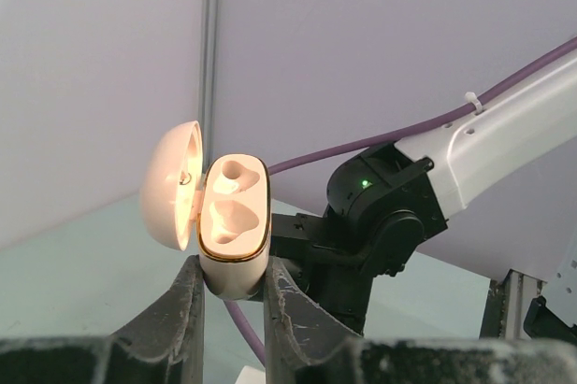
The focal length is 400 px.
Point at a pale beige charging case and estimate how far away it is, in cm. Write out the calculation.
Pixel: (227, 206)
Opposite edges: (147, 173), (268, 245)
Span in pixels = √((268 − 147)² + (245 − 173)²) = 141 px
Physical span ≈ 4.2 cm
Depth = focal length × physical span / span in pixels = 400 × 4.2 / 141 = 11.9 cm
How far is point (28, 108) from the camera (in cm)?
64.0
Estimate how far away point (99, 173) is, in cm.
80.2
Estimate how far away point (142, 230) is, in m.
0.764
